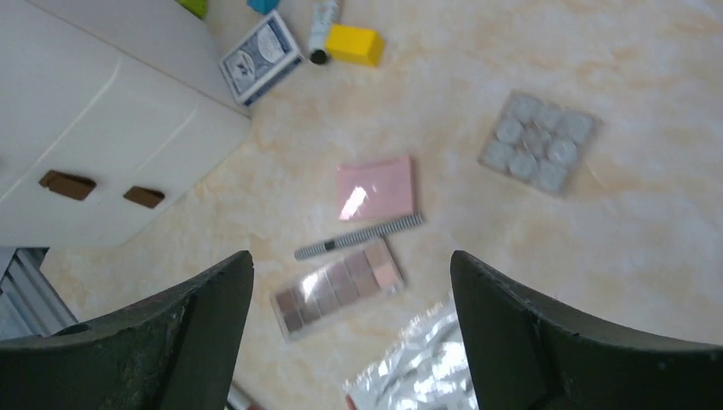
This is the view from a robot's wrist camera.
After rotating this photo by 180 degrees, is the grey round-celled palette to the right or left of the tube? left
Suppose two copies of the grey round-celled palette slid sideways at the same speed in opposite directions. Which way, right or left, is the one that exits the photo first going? right
